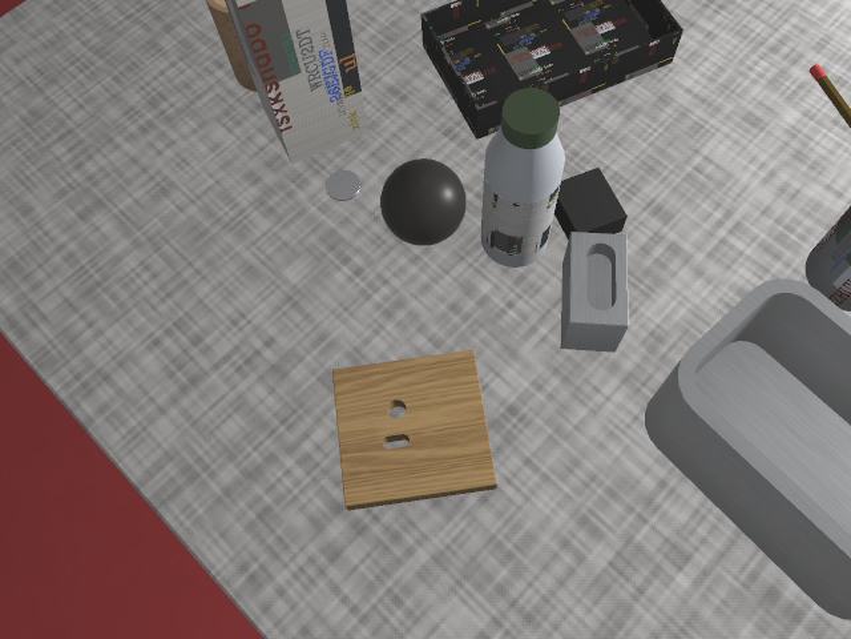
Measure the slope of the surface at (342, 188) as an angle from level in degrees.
0 degrees

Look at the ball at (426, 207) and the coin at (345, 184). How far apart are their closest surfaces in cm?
3.2 cm

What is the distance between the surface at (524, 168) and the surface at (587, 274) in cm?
8.4 cm

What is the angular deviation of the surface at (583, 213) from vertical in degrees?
90 degrees

